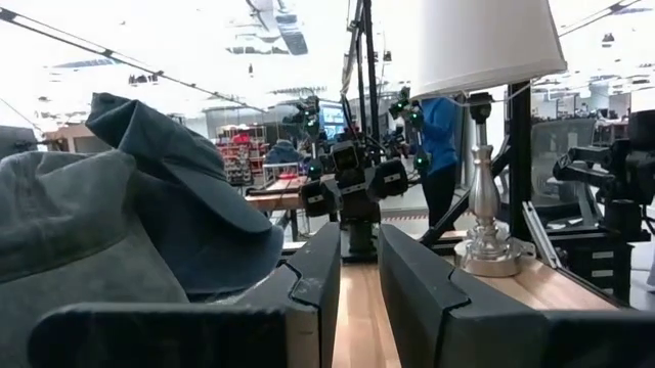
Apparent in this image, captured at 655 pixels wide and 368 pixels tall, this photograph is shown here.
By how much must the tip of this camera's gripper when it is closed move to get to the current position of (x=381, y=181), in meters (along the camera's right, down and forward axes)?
(0.083, -0.028, 0.495)

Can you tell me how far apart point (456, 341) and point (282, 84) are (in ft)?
16.858

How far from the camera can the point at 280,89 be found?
4.937 m

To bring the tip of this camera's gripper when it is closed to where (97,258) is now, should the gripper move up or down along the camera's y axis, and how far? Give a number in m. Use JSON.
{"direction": "down", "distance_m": 0.029}

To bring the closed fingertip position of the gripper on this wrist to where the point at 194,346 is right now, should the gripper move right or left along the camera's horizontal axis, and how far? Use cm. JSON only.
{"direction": "left", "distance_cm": 2.5}

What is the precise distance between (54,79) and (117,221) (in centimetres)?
541.0

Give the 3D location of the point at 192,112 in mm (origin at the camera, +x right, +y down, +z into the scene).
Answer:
(-2116, -1140, 5102)

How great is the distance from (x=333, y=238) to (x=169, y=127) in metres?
0.273

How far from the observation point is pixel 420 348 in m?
0.071

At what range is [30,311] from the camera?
187mm

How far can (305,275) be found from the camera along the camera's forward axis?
0.230 ft

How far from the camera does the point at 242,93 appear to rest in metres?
4.956

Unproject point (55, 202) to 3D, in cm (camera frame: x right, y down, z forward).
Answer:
(-18.7, 1.1, 22.4)

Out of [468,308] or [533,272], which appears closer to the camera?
[468,308]

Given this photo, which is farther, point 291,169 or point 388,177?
point 291,169

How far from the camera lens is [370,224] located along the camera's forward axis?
30.87 inches

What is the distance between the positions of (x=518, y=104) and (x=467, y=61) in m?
0.260

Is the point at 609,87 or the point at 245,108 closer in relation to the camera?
the point at 609,87

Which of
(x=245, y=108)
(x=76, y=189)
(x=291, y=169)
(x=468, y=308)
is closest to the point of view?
(x=468, y=308)

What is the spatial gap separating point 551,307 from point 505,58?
396 mm

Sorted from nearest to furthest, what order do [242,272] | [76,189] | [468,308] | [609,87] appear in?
[468,308]
[76,189]
[242,272]
[609,87]

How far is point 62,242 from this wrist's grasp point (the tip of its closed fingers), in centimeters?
21.0

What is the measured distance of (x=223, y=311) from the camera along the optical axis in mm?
35

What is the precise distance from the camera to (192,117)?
513.2 centimetres

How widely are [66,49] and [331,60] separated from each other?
11.024ft

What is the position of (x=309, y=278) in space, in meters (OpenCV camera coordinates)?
(-0.004, 0.019, 0.068)

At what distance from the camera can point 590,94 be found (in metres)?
3.563
